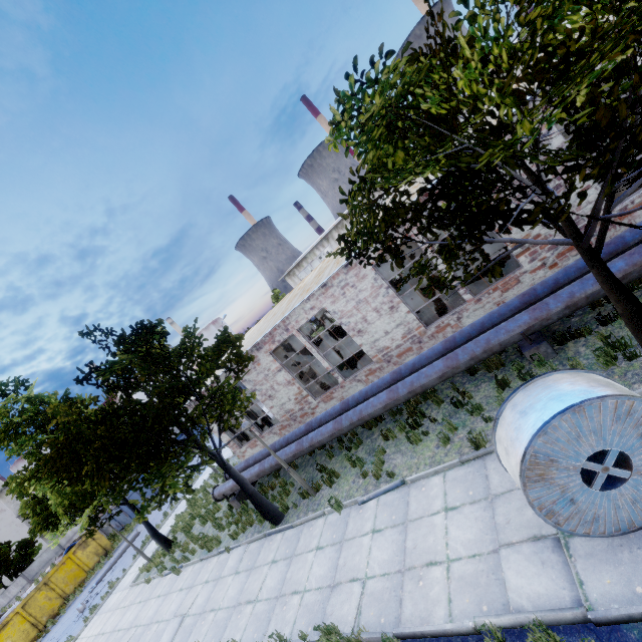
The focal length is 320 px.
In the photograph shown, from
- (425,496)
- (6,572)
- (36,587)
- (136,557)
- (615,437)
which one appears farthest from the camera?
(6,572)

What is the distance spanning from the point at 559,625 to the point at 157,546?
69.5 ft

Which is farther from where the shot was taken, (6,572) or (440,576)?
(6,572)

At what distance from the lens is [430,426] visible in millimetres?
9219

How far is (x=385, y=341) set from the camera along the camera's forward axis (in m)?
12.7

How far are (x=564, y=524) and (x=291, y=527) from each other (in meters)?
8.21

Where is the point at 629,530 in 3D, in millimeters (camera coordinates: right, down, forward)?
(4114, 2790, 4281)

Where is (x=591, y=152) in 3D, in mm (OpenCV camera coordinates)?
(3392, -2108, 4027)

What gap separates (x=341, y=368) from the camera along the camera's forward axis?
14.8 meters

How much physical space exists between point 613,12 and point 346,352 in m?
19.9

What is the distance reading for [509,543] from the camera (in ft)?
17.2

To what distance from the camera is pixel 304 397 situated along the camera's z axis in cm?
1521

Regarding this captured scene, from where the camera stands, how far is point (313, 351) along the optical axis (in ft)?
45.9

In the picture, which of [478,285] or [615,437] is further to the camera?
[478,285]

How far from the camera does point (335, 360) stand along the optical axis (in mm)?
14914

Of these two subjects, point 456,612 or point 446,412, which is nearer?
point 456,612

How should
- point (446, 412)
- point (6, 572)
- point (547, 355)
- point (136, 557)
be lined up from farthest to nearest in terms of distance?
point (6, 572) > point (136, 557) > point (446, 412) > point (547, 355)

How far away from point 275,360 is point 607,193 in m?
13.0

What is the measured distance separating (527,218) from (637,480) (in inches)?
145

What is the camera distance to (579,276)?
785 centimetres

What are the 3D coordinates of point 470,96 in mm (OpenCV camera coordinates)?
(1696, -2536, 3631)

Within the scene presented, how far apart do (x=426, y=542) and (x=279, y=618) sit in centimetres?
429

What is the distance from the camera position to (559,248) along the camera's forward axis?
972cm
